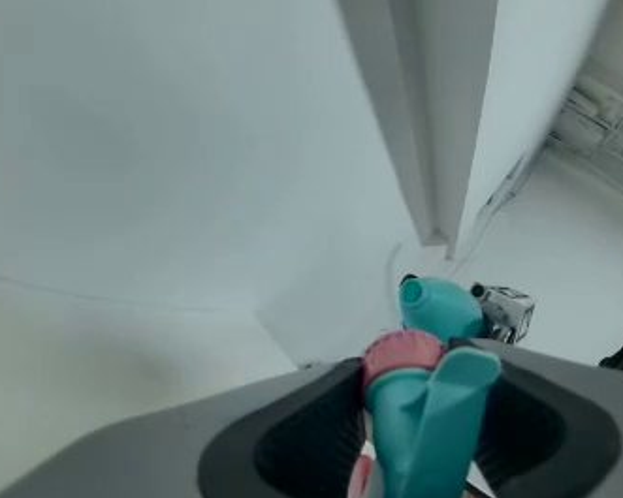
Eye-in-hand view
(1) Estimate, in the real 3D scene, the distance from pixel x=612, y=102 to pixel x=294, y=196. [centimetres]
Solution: Roughly 230.5 centimetres
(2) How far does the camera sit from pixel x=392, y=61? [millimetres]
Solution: Roughly 422 millimetres
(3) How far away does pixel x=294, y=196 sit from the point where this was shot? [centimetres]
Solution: Roughly 55.1 centimetres
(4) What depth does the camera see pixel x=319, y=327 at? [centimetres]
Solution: Roughly 127.5 centimetres
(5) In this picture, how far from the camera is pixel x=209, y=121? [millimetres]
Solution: Roughly 337 millimetres
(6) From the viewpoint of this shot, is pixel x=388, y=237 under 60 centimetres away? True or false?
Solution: False
